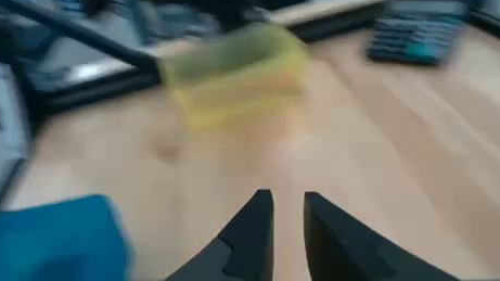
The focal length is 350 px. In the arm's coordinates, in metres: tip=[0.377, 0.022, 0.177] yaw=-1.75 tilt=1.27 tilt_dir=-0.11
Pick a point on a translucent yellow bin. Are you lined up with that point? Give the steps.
Translucent yellow bin: pixel (238, 74)
Where the gripper would land if lowered straight down: below the image
Offset right in the image ≈ -0.068 m
Offset up in the image ≈ 0.348 m
Image right, in the arm's axes = (cos(yaw), sin(yaw)) = (cos(-1.75), sin(-1.75)) = (-0.178, -0.984)
Image up, in the arm's axes = (-sin(yaw), cos(yaw)) = (0.984, -0.178)
Move = offset right × image right + offset up × image up = -0.068 × (-0.178, -0.984) + 0.348 × (0.984, -0.178) = (0.355, 0.005) m
Target = tip + move = (0.377, 0.022) + (0.355, 0.005) = (0.732, 0.027) m
Distance to move = √(0.355² + 0.005²) = 0.355 m
Lined up (within 0.02 m)? 0.355 ≥ 0.02, so no
